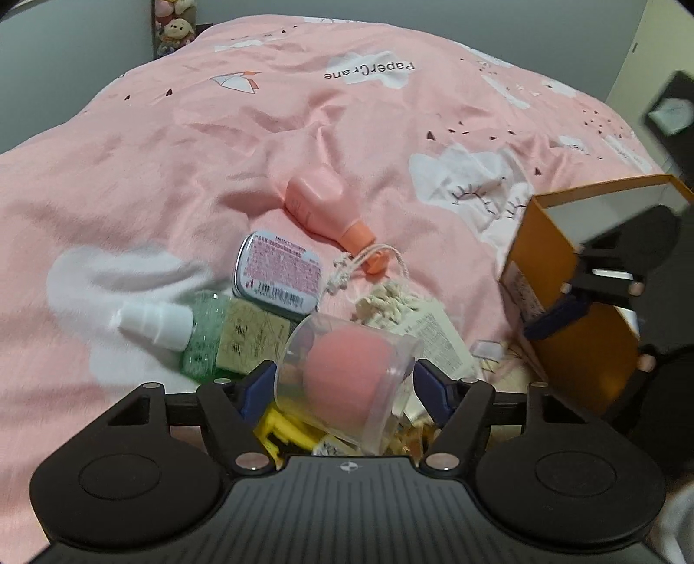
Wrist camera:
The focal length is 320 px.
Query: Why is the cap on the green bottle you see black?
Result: It isn't black; it's white.
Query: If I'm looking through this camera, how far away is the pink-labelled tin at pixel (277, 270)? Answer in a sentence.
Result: Looking through the camera, the pink-labelled tin at pixel (277, 270) is about 7.9 in away.
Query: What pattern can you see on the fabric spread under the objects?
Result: It has white cloud shapes, some with sleepy faces, along with a paper crane and lettering.
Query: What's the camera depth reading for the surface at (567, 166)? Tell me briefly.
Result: The surface at (567, 166) is at a depth of 14.6 in.
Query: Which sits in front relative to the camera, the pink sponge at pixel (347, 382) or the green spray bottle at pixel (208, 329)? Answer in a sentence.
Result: Of the pink sponge at pixel (347, 382) and the green spray bottle at pixel (208, 329), the shallower in depth is the pink sponge.
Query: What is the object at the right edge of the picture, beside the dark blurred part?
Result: It is an open box with orange-brown sides.
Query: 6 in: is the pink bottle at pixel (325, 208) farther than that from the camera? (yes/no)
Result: yes
